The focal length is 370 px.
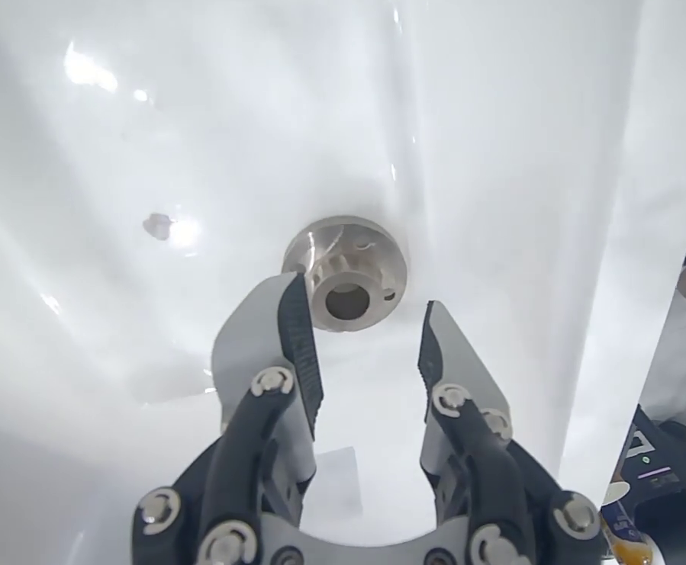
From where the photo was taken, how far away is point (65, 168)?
5.18 inches

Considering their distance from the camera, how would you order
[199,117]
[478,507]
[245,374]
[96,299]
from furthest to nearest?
1. [96,299]
2. [199,117]
3. [245,374]
4. [478,507]

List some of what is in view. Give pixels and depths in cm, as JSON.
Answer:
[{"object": "tray", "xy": [168, 97], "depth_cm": 12.5}]

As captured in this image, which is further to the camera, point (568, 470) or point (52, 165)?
point (568, 470)

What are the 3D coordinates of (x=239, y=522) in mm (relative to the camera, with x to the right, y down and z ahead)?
(-18, 42, 60)

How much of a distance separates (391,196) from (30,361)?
0.183 metres

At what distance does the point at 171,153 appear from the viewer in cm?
13.4

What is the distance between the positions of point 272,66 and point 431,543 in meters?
0.138

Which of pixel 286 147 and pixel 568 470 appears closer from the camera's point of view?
pixel 286 147

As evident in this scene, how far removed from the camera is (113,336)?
170 mm

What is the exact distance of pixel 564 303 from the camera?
0.187 meters

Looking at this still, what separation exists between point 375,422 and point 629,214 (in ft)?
0.563

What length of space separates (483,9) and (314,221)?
9.1cm

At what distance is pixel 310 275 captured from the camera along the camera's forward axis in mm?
149

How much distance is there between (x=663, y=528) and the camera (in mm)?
982

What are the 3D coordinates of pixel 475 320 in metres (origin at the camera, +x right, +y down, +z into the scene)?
(0.069, 0.020, 0.187)

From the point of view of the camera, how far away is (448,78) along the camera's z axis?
130 millimetres

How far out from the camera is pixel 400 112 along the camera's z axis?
13.5 centimetres
